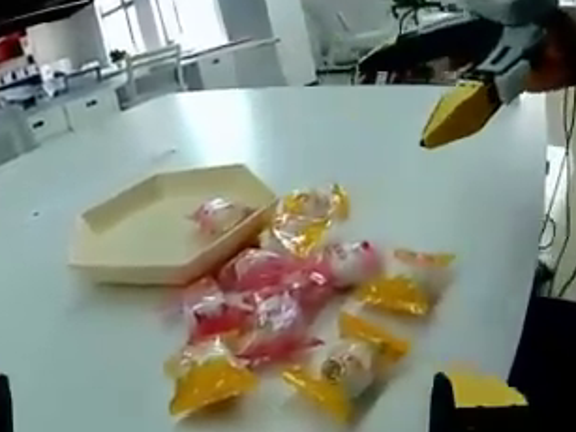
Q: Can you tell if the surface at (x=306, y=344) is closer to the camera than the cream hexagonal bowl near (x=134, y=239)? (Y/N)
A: Y
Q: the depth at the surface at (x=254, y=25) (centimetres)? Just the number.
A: 388.8
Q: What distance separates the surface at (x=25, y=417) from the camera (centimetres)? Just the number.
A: 19.0
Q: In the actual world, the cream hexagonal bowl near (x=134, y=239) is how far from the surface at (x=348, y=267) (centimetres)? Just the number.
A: 22.5
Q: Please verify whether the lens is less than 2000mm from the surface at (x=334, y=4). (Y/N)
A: N
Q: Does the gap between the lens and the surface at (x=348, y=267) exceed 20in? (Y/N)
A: N
